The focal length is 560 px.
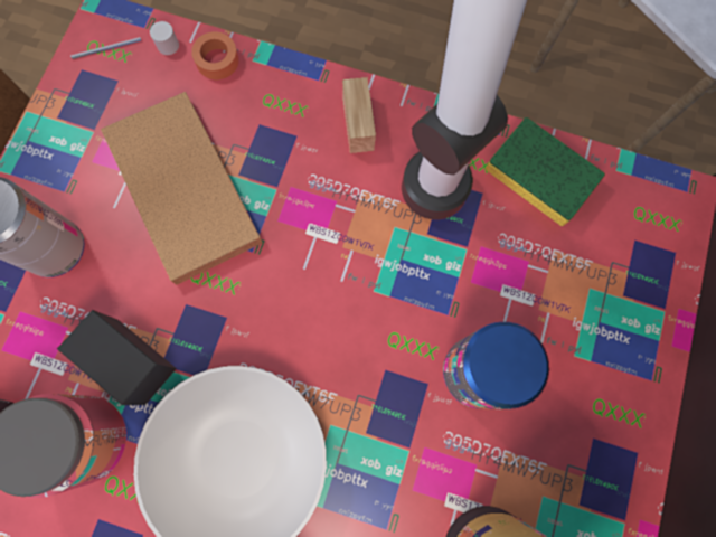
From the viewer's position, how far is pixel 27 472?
450 millimetres

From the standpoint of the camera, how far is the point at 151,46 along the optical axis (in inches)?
26.06

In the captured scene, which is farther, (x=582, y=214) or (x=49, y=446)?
(x=582, y=214)

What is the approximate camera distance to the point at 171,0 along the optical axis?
1736 mm

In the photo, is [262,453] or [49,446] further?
[262,453]

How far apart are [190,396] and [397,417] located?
206 mm

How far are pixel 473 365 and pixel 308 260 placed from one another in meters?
0.22

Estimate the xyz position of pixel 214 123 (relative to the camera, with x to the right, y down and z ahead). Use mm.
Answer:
(-165, -166, 640)

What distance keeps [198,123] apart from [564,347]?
18.24 inches

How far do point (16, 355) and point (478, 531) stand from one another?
1.582 ft

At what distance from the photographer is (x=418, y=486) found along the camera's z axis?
550mm

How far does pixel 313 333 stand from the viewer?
1.915 feet

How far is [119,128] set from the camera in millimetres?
612

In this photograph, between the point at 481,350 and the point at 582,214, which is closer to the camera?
the point at 481,350

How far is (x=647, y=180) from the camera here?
634 millimetres

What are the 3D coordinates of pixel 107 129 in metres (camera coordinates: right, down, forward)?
(-0.274, -0.153, 0.611)

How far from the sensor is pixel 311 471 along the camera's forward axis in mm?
527
